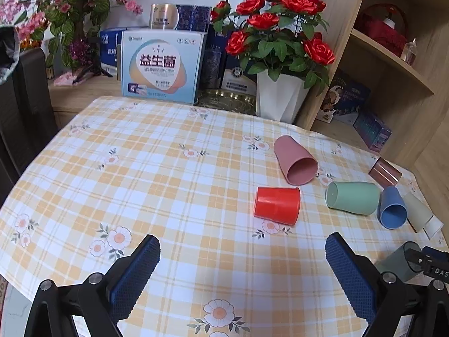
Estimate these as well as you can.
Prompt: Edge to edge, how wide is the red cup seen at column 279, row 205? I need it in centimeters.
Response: Around 6.8 centimeters, I'd say.

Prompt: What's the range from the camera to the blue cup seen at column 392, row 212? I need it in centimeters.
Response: Its depth is about 40.3 centimeters.

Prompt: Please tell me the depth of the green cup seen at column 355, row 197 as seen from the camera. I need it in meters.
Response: 0.360 meters or so.

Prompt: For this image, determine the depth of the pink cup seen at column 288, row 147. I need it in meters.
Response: That's 0.415 meters.

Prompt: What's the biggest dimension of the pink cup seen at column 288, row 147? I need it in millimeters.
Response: 116 millimeters.

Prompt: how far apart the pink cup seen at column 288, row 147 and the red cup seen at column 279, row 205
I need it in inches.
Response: It's about 6.1 inches.

